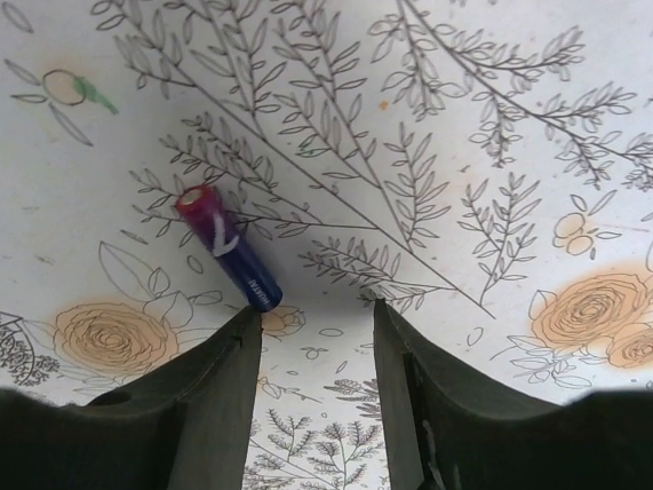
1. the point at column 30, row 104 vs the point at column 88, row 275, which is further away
The point at column 88, row 275
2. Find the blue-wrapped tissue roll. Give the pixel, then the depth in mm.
No blue-wrapped tissue roll visible
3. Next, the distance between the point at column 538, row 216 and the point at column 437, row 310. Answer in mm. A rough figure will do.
46 millimeters
